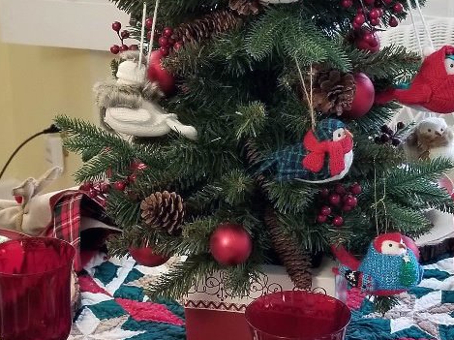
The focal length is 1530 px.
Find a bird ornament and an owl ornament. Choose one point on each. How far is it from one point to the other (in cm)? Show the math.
Bird ornament: at (136, 106), depth ≈ 142.0 cm
Owl ornament: at (316, 155), depth ≈ 135.5 cm
Offset across the image ≈ 16.8 cm
Depth offset = 142.0 - 135.5 = 6.5 cm
Total distance = sqrt(offset across the image^2 + depth offset^2) = sqrt(16.8^2 + 6.5^2) = 18.0 cm
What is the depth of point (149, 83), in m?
1.438
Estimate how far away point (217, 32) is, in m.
1.424
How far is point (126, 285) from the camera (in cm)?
169.0
